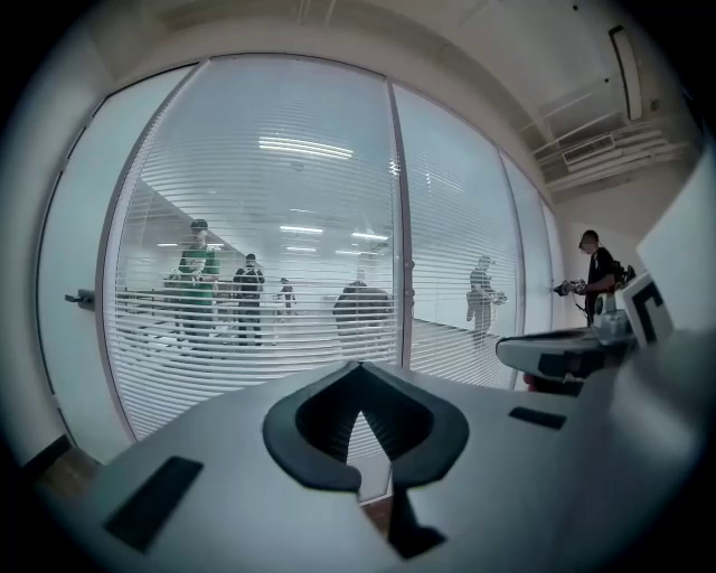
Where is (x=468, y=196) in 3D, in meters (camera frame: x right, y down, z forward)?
(0.546, -0.441, 0.701)

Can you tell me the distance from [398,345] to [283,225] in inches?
20.16

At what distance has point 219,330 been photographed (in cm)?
36.6

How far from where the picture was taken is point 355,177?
51.3 cm

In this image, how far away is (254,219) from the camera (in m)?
0.409

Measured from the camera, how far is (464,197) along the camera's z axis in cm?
68.9

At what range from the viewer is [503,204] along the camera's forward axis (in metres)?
0.834

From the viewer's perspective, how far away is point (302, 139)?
456 millimetres

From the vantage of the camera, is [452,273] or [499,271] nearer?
[452,273]

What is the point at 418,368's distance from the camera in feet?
1.845

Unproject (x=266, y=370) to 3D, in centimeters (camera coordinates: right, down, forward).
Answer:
(-25.1, 23.7, 40.0)

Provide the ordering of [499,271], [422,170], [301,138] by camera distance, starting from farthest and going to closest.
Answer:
[499,271]
[422,170]
[301,138]

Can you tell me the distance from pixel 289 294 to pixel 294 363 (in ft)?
0.626

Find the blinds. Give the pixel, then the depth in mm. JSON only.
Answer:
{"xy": [269, 303], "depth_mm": 416}

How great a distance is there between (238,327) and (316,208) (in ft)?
1.302

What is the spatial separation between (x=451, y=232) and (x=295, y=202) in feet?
1.980

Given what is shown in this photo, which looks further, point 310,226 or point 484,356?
point 484,356

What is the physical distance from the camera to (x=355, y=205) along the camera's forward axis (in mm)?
509
